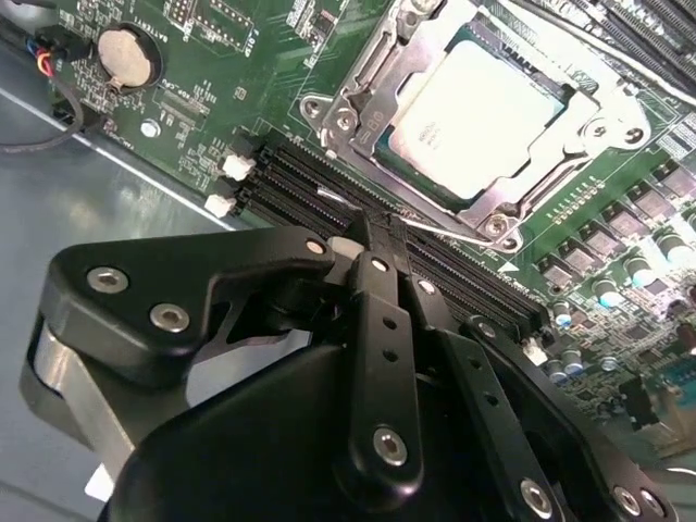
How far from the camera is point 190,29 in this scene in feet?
0.490

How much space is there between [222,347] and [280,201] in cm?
9.6

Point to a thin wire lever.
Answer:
(425, 225)

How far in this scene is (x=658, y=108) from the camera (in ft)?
0.442

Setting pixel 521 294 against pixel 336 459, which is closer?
pixel 336 459

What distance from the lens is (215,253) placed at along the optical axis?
9.0 cm

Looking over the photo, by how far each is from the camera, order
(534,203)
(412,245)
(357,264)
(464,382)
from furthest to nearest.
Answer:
(412,245) → (534,203) → (357,264) → (464,382)

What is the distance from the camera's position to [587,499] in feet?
0.260

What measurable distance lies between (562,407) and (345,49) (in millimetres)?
124

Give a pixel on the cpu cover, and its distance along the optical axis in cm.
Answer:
(370, 76), 14.1 cm

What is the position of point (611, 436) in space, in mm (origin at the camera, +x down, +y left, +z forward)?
(92, -137, 220)

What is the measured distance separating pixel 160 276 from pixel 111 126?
0.135 meters

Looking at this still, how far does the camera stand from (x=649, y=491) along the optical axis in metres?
0.083

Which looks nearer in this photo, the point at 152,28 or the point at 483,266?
the point at 152,28

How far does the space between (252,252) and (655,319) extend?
0.179m

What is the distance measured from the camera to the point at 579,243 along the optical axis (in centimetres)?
16.6

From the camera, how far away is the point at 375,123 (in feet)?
0.489

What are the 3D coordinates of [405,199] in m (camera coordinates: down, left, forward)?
(-0.024, -0.023, 0.172)

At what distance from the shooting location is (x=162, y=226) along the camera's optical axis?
0.596ft
